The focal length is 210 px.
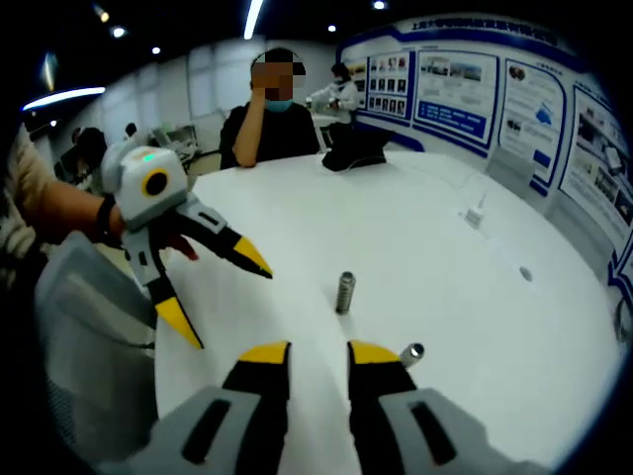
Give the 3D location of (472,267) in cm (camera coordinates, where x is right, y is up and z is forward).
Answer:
(24.6, -3.7, 26.9)

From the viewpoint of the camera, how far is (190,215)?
0.18 metres

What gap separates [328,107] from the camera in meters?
2.07

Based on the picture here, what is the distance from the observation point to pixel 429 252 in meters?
0.30

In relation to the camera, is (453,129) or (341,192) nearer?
(341,192)

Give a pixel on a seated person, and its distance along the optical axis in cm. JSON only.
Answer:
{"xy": [268, 130], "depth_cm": 63.7}

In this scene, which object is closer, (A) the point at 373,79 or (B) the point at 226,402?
(B) the point at 226,402

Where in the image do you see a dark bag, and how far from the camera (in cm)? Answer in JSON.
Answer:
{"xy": [351, 150], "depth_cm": 54.5}

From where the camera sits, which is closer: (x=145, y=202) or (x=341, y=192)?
(x=145, y=202)

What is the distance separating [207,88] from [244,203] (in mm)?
4343

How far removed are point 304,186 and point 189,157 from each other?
239.2 cm

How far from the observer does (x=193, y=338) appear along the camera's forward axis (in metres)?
0.13

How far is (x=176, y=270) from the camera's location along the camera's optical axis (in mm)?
261

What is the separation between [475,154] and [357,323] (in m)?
2.32

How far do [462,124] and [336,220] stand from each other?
7.542 ft

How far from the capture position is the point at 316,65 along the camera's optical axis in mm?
3163

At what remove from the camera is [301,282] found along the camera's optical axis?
0.25m

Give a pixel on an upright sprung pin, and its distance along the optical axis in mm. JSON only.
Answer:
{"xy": [345, 291], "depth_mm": 196}

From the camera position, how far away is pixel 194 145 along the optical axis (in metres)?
2.06

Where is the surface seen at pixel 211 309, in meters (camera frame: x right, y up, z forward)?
(-0.130, -0.077, 0.217)
